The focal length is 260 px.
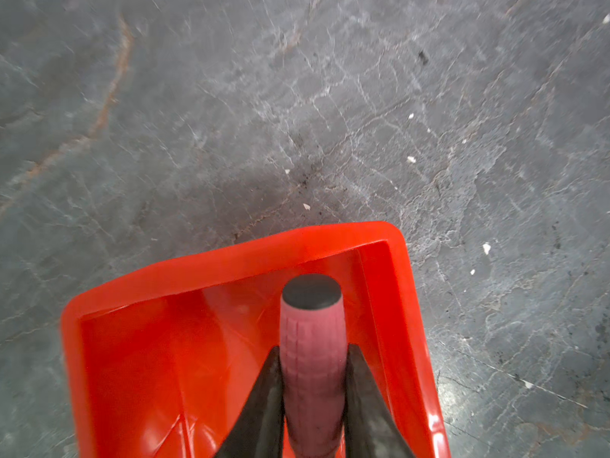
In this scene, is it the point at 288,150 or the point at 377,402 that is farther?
the point at 288,150

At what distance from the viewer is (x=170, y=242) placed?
0.164 metres

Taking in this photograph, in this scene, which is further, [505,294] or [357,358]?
[505,294]

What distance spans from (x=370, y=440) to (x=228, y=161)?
0.491ft

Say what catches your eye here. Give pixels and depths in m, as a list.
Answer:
- screwdriver [313, 329]: 0.071 m

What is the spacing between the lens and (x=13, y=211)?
0.557 feet

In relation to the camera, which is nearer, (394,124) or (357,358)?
(357,358)

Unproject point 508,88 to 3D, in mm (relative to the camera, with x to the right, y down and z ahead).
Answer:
(133, -86, 159)

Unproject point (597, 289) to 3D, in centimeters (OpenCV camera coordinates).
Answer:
(18.0, 3.5, 15.0)

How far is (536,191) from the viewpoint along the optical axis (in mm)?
155

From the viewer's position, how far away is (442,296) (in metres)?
0.154

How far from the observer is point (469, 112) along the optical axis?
15.9 centimetres

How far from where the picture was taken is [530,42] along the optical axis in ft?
0.524

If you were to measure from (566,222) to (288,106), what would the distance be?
18.8 cm

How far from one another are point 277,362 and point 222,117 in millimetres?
142

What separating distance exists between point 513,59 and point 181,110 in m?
0.220

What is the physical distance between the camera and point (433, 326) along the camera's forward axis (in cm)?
15.4

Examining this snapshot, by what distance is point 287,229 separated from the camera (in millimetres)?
160
